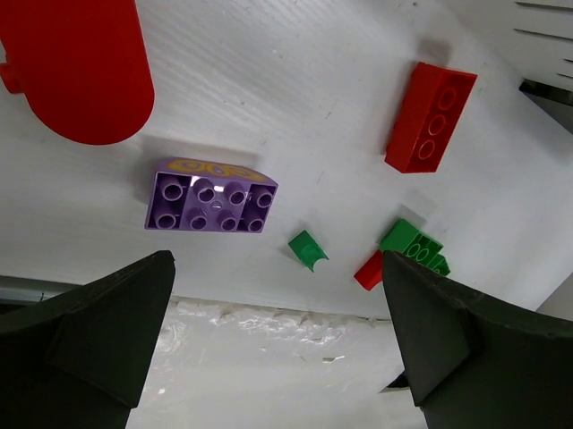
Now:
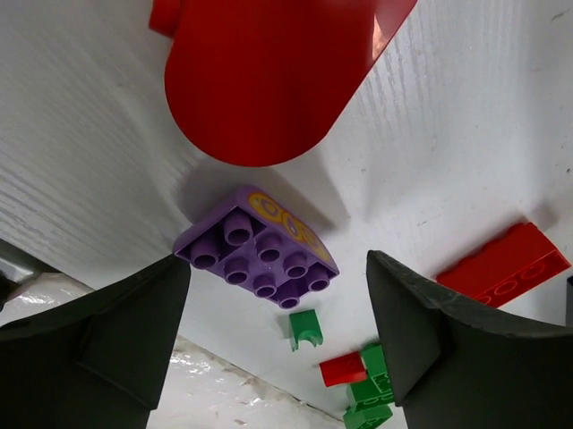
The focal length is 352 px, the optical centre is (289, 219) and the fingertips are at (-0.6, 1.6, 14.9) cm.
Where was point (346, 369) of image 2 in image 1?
[375, 269]
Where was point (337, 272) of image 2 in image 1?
[275, 184]
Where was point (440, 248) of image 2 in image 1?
[365, 126]
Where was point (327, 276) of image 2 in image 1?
[267, 190]
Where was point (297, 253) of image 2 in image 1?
[230, 184]
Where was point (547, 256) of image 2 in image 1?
[448, 80]
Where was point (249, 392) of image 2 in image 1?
[314, 328]
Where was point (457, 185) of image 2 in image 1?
[329, 71]
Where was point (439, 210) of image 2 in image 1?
[332, 97]
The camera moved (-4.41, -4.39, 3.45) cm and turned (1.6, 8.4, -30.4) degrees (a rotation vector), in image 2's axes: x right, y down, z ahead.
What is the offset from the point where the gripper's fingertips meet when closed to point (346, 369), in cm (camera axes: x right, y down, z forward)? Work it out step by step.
Same point in image 1: (375, 269)
Lens distortion: small
Corrected for the turn = (375, 269) rotated by (-1.6, -8.4, 30.4) degrees = (286, 301)
Disparity in y = 301 - 369 = -68 px
Pixels from centre = 301 - 219 = 82 px
Depth = (focal length × move down - pixels from centre × move ahead) / disparity = (352 × (-4.39) - 82 × 3.45) / (-68) = (-1545.28 - 282.9) / (-68) = -1828.18 / (-68) = 26.9 cm
Right of the camera = (x - centre x) × depth / focal length = (346 - 289) × 26.9 / 352 = 4.4 cm
Down from the camera = (y - centre y) × depth / focal length = (369 - 219) × 26.9 / 352 = 11.5 cm
From the fingertips = (right, down, depth) - fingertips = (4.4, 11.5, 26.9) - (-0.6, 1.6, 14.9) = (5.0, 9.9, 12.0) cm
Between the fingers? no
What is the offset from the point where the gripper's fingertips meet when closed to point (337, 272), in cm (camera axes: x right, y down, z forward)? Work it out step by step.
Same point in image 1: (275, 184)
Lens distortion: small
Corrected for the turn = (275, 184) rotated by (-1.6, -8.4, 30.4) degrees = (243, 177)
Disparity in y = 177 - 272 = -95 px
Pixels from centre = 177 - 219 = -42 px
Depth = (focal length × move down - pixels from centre × move ahead) / disparity = (352 × (-4.39) - (-42) × 3.45) / (-95) = (-1545.28 - (-144.9)) / (-95) = -1400.38 / (-95) = 14.7 cm
Right of the camera = (x - centre x) × depth / focal length = (337 - 289) × 14.7 / 352 = 2.0 cm
Down from the camera = (y - centre y) × depth / focal length = (272 - 219) × 14.7 / 352 = 2.2 cm
From the fingertips = (right, down, depth) - fingertips = (2.0, 2.2, 14.7) - (-0.6, 1.6, 14.9) = (2.6, 0.6, -0.2) cm
Between the fingers? maybe
